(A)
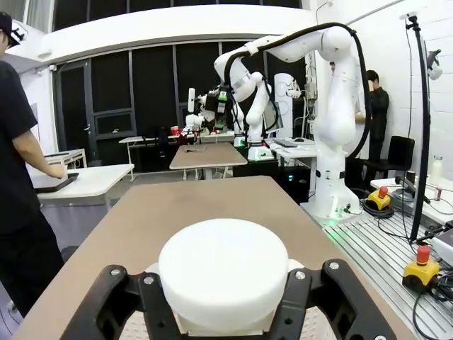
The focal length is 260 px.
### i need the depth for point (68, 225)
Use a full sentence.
Along the camera's viewing axis, point (68, 225) is 2.53 m out.

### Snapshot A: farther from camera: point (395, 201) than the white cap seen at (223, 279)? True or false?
True.

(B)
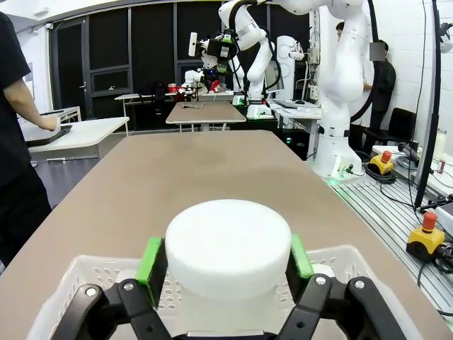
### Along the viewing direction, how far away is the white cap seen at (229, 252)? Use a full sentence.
The white cap seen at (229, 252) appears at a camera distance of 0.09 m.

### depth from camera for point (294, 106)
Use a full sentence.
The camera is separated from point (294, 106) by 2.38 m.

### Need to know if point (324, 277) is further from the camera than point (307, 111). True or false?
False.

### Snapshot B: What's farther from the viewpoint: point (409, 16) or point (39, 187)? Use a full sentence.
Comparing point (409, 16) with point (39, 187), the object at greater depth is point (409, 16).

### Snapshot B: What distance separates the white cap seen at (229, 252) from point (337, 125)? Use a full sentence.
A straight line from the white cap seen at (229, 252) to point (337, 125) would be 0.86 m long.

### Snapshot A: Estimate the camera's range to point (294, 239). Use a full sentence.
Along the camera's viewing axis, point (294, 239) is 0.55 m out.

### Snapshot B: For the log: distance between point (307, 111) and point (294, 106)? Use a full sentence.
A string stretched from point (307, 111) to point (294, 106) would measure 0.31 m.

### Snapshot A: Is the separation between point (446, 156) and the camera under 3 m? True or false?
True.

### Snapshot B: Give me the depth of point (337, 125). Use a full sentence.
The camera is separated from point (337, 125) by 0.83 m.

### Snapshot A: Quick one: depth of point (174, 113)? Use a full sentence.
The picture puts point (174, 113) at a depth of 4.70 m.

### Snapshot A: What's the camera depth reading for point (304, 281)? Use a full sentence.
The depth of point (304, 281) is 0.09 m.

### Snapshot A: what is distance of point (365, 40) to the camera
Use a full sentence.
Point (365, 40) sits 2.88 m from the camera.

